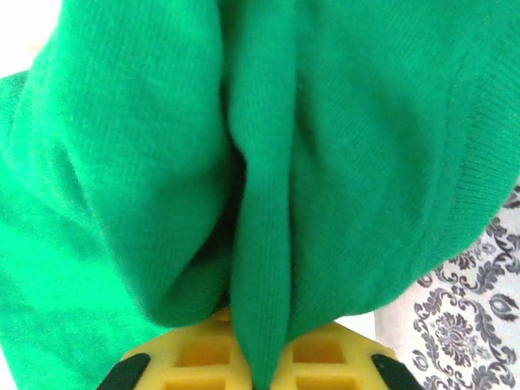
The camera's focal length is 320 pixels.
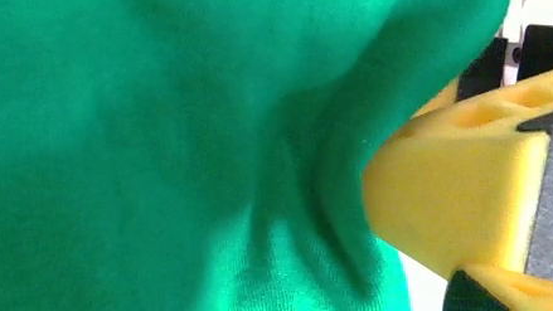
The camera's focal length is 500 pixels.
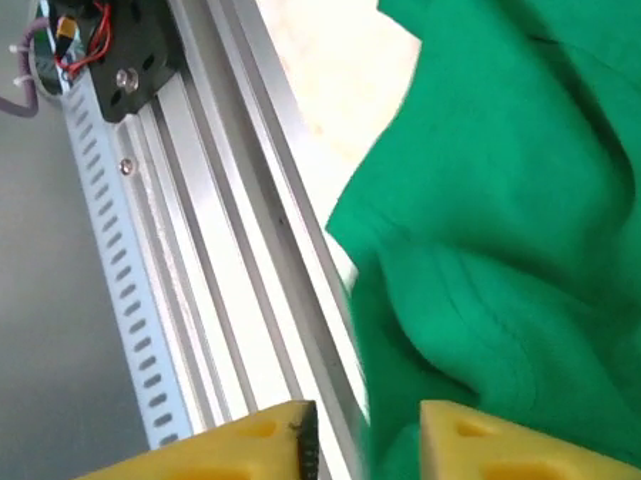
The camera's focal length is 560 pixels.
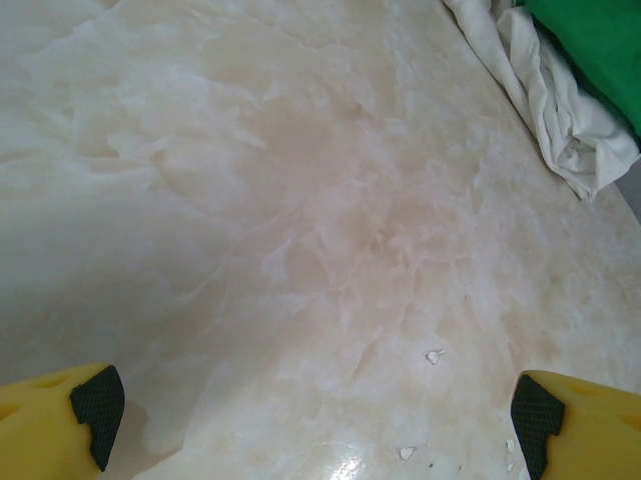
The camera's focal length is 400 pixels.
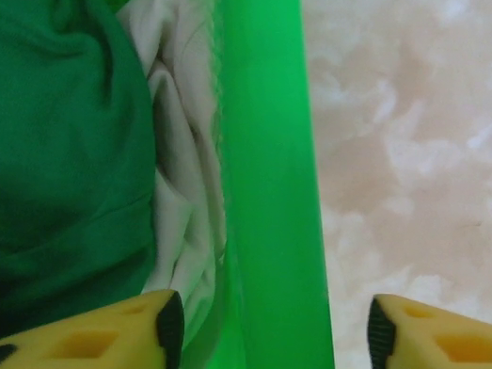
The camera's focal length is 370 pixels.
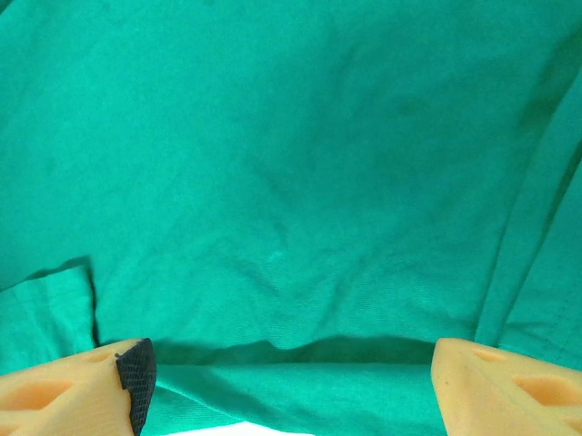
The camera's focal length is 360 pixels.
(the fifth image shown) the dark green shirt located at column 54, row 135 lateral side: left
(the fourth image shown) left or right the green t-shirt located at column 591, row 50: right
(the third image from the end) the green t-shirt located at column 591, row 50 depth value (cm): 34
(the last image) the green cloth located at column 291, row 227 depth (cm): 19
